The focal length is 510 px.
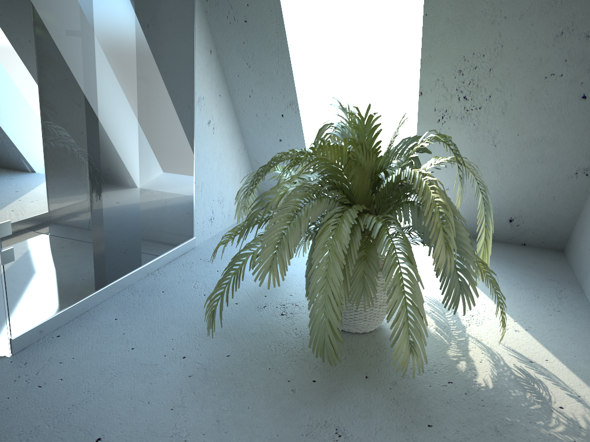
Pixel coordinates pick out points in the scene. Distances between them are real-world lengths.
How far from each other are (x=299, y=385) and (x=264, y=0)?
5.82ft

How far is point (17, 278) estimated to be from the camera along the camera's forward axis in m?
1.70

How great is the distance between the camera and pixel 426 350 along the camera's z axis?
1.92 metres

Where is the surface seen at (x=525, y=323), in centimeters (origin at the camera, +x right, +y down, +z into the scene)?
(99, 44, 219)

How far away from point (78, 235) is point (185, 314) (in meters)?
0.52

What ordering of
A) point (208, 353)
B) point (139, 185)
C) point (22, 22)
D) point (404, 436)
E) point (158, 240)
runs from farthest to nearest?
1. point (158, 240)
2. point (139, 185)
3. point (208, 353)
4. point (22, 22)
5. point (404, 436)

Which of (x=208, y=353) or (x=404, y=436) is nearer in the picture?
(x=404, y=436)

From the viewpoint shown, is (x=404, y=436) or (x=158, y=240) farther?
(x=158, y=240)

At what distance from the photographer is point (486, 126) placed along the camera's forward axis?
2.62 m

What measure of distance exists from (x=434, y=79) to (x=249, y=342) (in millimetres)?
1545

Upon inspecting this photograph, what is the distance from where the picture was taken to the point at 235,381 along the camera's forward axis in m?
1.66

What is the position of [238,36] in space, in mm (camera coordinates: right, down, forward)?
(-294, -955, 2643)

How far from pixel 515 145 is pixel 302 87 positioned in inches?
46.9

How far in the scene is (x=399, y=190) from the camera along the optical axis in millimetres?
1833

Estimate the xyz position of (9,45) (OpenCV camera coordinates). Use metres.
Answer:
(-0.86, -0.53, 1.54)

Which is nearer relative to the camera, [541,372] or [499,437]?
[499,437]

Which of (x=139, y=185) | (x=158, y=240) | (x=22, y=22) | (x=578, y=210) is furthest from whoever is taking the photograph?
(x=578, y=210)

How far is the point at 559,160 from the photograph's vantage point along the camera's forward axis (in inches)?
104

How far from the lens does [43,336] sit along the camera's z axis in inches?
72.9

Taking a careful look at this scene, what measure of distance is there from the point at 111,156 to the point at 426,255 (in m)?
1.80

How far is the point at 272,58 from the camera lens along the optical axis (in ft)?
8.81

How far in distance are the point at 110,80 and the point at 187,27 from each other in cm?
63

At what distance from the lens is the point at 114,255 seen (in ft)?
7.16
